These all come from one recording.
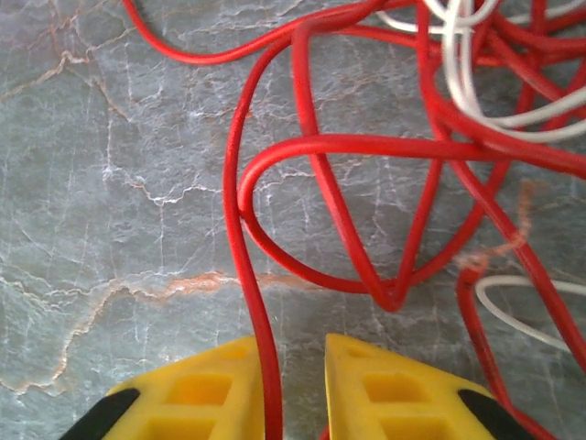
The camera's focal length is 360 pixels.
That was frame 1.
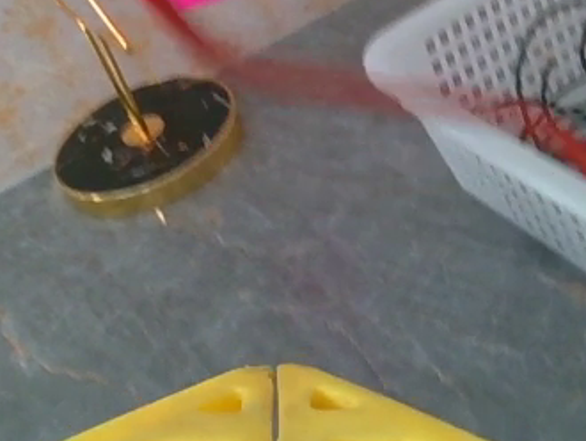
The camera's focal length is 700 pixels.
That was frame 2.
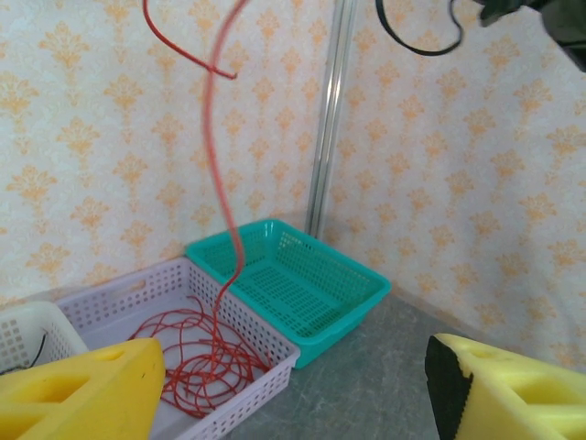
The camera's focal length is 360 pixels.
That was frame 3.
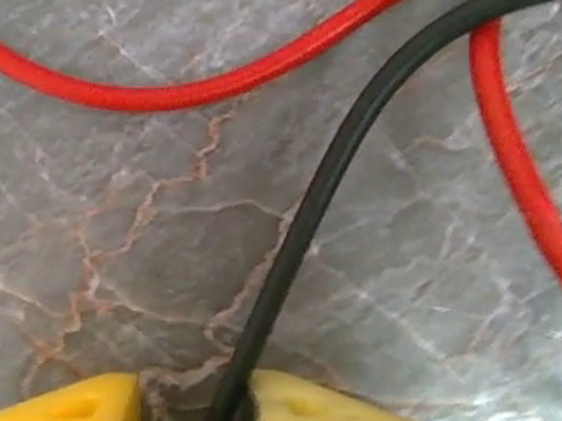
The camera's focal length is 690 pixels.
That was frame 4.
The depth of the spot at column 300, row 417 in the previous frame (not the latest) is 53.6 centimetres.
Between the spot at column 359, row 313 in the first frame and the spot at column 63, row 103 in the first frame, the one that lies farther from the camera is the spot at column 63, row 103 in the first frame.
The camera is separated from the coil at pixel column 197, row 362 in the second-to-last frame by 59.8 centimetres.
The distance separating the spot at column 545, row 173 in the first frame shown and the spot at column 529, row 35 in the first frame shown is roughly 3.4 centimetres.
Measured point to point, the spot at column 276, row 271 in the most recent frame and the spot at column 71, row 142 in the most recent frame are 3.3 centimetres apart.
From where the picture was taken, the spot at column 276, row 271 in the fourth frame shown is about 9.3 centimetres away.
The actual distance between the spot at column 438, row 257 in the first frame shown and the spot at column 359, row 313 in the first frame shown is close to 2.6 centimetres.
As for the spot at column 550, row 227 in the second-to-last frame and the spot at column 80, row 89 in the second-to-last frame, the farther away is the spot at column 550, row 227 in the second-to-last frame.
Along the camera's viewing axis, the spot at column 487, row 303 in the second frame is 37.5 centimetres out.
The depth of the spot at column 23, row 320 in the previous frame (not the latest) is 53.3 centimetres.
